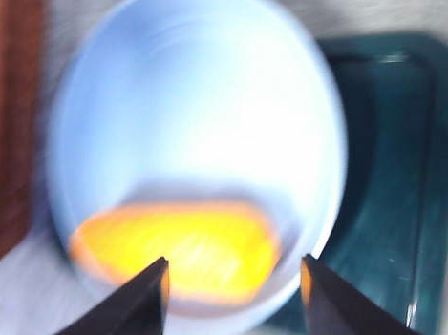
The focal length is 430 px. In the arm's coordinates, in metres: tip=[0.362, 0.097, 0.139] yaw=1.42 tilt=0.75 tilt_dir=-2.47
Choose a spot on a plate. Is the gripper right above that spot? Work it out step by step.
Plate: at (198, 91)
Spot straight below the gripper: (360, 247)
Gap right in the picture ≈ -0.092 m
Gap up in the picture ≈ 0.089 m
Picture right, in the arm's axes = (cos(yaw), sin(yaw)) = (cos(1.42), sin(1.42)) = (0.150, 0.989)
Picture up, in the arm's axes = (-sin(yaw), cos(yaw)) = (-0.989, 0.150)
Move = gap right × picture right + gap up × picture up = -0.092 × (0.150, 0.989) + 0.089 × (-0.989, 0.150) = (-0.102, -0.078) m
Goal = tip + move = (0.362, 0.097) + (-0.102, -0.078) = (0.260, 0.019) m
Length of the move = √((-0.102)² + (-0.078)²) = 0.128 m
Lined up (within 0.02 m)? 0.128 ≥ 0.02, so no
